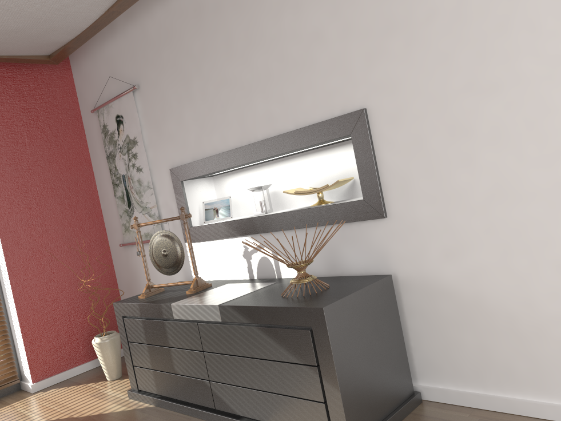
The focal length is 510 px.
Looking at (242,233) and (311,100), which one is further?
(242,233)

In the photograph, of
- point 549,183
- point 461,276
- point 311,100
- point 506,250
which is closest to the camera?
point 549,183

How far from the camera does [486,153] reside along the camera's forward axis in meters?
1.98

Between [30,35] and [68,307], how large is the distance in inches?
78.4

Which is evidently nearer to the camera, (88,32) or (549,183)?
(549,183)

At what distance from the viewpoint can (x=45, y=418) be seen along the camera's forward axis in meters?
3.09

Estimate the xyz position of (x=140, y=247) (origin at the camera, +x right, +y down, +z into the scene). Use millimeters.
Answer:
(-857, 230, 3116)

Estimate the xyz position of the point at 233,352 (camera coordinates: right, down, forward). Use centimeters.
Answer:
(-22, 67, 238)

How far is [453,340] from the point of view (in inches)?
87.0

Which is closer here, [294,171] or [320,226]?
[320,226]

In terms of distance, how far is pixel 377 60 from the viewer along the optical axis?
224 centimetres

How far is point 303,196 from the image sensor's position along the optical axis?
118 inches

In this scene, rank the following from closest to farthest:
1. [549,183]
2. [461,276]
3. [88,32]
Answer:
[549,183] < [461,276] < [88,32]

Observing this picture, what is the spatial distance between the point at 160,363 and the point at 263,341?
0.92m

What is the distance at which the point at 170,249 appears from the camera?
2999 mm

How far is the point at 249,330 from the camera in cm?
227

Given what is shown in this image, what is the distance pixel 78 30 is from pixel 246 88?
4.31ft

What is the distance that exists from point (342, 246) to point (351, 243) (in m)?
0.06

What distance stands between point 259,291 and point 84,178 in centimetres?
229

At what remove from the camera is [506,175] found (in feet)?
6.37

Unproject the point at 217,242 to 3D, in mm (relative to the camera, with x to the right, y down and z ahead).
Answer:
(-400, 202, 3225)

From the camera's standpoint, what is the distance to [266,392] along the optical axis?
2.26m

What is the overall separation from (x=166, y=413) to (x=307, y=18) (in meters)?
2.21
